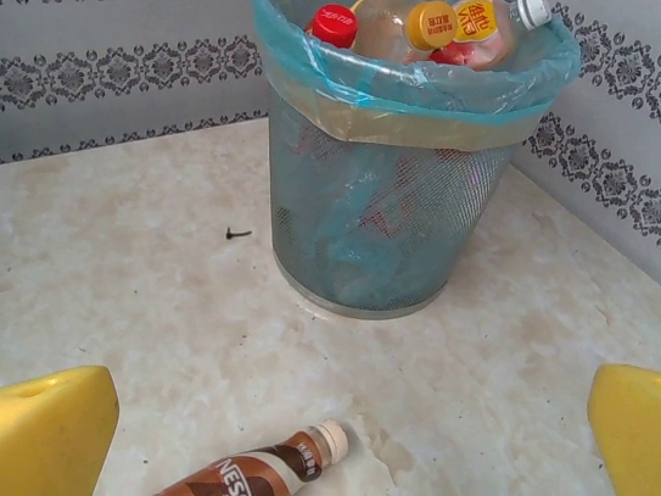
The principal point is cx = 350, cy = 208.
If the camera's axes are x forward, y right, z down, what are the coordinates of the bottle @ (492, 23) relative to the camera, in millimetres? 415, 123, -161
